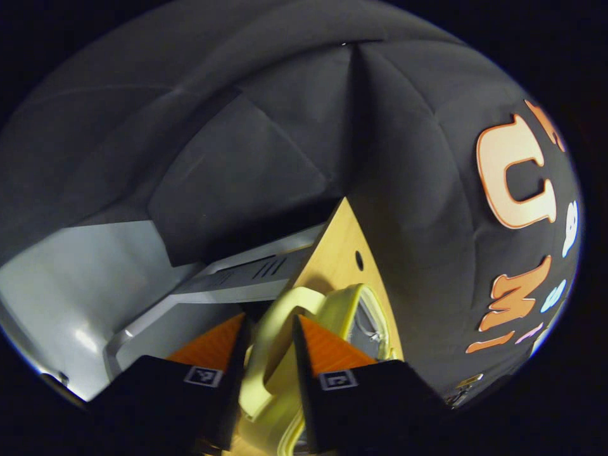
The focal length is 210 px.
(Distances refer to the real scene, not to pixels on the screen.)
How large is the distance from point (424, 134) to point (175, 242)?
3.039ft

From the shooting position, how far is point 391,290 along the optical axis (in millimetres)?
661

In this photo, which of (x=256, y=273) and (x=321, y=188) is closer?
(x=256, y=273)

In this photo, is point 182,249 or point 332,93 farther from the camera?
point 182,249

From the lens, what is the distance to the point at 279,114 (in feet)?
1.444

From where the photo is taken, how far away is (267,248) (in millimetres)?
653

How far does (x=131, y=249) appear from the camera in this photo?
0.601 metres

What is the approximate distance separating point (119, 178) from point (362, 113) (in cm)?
66.8

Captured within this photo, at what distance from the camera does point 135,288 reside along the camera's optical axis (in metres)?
0.552

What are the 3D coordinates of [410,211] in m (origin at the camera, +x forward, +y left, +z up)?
(0.519, -0.303, 0.054)

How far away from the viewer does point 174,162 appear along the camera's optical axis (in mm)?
479

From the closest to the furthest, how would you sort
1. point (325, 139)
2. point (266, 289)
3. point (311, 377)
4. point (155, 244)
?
point (311, 377)
point (266, 289)
point (325, 139)
point (155, 244)

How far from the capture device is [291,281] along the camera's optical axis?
239 mm

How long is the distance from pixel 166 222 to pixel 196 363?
2.408ft

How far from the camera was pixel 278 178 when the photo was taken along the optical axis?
564 millimetres

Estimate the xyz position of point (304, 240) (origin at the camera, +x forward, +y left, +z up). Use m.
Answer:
(0.588, -0.001, -0.041)

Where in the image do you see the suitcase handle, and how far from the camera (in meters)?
(277, 323), 0.135 meters

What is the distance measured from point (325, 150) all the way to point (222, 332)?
542mm
